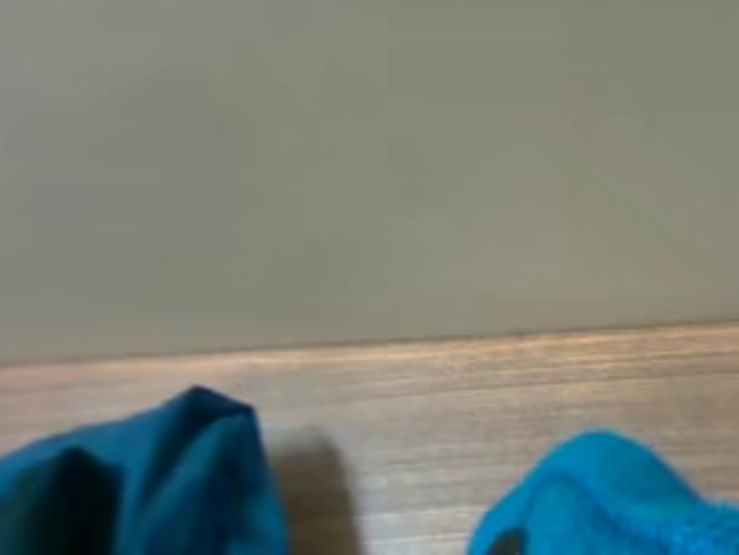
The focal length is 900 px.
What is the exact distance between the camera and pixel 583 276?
438mm

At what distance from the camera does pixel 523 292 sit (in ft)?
1.50

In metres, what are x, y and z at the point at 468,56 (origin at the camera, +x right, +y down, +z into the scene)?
(0.036, -0.081, 0.323)

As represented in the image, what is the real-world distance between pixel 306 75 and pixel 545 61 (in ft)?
0.30

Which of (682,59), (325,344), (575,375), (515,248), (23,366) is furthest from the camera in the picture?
(23,366)

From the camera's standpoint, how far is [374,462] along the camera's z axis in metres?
0.48

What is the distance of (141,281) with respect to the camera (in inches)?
19.76

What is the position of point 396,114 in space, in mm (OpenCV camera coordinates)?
(12, -65, 357)

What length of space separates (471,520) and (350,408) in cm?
9.9

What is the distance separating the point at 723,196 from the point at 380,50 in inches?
6.36

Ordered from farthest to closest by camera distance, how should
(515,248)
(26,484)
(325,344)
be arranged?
(325,344), (515,248), (26,484)

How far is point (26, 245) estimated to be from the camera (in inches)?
19.18

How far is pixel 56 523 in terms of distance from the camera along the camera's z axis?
0.37 m

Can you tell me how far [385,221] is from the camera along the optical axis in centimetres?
42.2

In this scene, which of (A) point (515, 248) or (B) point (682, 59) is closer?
(B) point (682, 59)

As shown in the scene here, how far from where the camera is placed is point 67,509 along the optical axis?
38.0 centimetres

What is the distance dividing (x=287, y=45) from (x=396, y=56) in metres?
0.04

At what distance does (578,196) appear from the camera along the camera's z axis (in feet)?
1.26

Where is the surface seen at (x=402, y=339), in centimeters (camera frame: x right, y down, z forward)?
(2.1, 3.5, 51.9)

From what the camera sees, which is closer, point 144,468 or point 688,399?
point 144,468

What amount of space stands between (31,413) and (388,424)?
0.741 feet

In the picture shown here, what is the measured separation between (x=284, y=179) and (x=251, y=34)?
0.09 metres

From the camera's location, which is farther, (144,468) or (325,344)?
(325,344)
